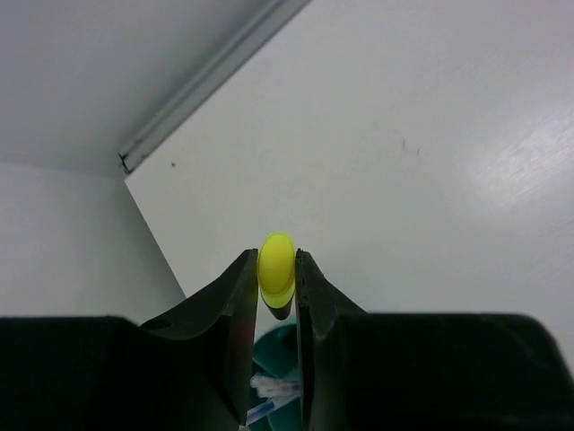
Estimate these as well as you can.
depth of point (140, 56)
Around 45.2 cm.
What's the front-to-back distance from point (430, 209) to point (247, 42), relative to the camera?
Around 10.1 cm.
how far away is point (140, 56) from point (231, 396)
Around 49.3 cm.
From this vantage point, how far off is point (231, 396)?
Around 6.2 cm.
